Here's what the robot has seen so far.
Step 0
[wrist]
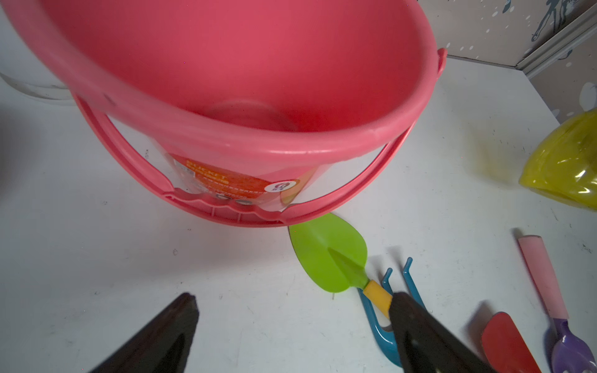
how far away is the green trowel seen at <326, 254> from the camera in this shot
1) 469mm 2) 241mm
2
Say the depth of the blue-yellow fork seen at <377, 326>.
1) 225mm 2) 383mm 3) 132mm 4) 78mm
1
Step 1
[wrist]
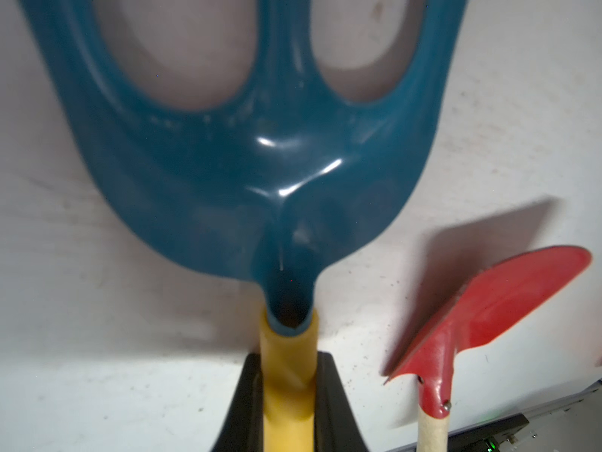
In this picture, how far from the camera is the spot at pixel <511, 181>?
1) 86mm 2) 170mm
1
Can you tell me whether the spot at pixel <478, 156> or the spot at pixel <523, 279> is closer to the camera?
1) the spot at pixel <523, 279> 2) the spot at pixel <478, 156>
2
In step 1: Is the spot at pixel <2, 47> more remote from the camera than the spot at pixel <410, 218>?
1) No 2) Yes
1
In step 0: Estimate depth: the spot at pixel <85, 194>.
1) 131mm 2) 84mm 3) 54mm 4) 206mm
4
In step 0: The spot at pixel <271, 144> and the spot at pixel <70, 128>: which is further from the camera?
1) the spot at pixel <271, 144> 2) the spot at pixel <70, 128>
2
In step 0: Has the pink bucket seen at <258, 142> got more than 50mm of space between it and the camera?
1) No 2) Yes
2
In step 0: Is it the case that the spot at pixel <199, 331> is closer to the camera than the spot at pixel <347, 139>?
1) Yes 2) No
2
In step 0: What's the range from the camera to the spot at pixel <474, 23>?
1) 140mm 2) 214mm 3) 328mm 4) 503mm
4
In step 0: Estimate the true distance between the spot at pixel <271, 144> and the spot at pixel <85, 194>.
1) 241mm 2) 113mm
1
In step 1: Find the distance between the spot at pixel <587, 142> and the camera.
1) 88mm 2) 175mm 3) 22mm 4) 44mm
1
